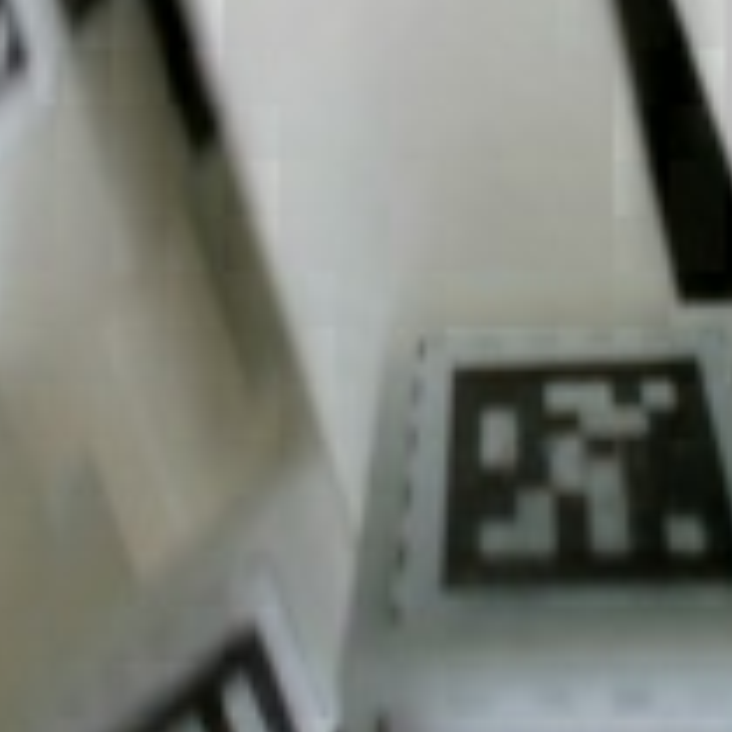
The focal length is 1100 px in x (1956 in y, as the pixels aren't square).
Tell me the distance from the camera to point column 31, row 275.

about 187 mm

What distance is point column 240, row 547 from the camera at?

about 119 mm

What's nearer the camera in this picture, point column 282, row 526 or point column 686, row 149?

point column 282, row 526

Need depth of point column 219, row 240 from the camera.

about 199 mm

Estimate depth: point column 45, row 156.

about 183 mm

Let me know the depth of point column 10, row 261.

about 187 mm

